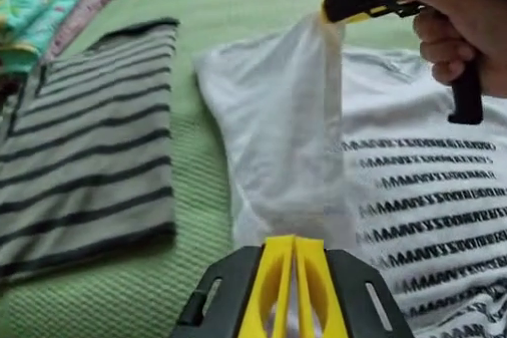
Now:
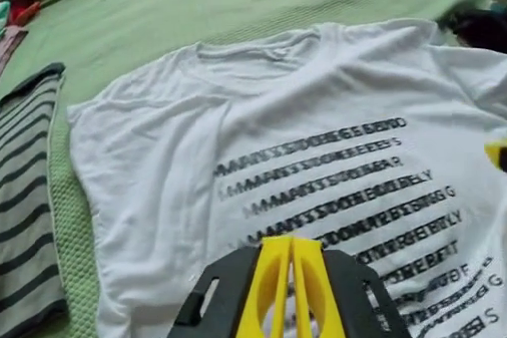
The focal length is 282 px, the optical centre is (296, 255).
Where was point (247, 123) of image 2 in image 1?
[375, 114]
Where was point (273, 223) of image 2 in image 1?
[399, 198]
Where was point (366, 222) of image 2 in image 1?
[472, 215]
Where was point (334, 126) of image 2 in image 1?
[443, 135]
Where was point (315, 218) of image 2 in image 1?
[435, 201]
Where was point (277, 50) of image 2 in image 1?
[392, 63]
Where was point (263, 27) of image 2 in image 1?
[377, 40]
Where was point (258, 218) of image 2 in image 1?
[386, 190]
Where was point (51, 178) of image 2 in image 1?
[172, 109]
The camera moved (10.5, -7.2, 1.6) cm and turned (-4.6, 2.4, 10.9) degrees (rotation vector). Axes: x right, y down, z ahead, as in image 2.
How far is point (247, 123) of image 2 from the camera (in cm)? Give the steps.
Same point in image 1: (375, 114)
Lens distortion: too large to triangulate
Estimated depth ≈ 29.9 cm
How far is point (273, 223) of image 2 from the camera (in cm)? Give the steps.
Same point in image 1: (399, 198)
Lens distortion: too large to triangulate
Estimated depth ≈ 27.0 cm
